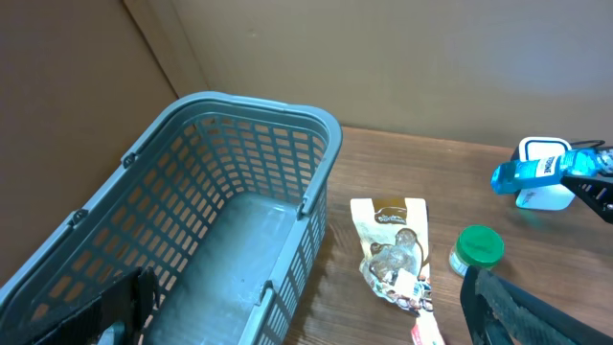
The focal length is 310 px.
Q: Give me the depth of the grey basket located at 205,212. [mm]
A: roughly 626 mm
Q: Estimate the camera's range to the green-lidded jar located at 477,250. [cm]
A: roughly 49.2 cm
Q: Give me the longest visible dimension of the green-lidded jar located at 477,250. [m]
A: roughly 0.096 m
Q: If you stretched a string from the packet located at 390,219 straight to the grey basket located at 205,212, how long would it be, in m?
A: roughly 0.366 m
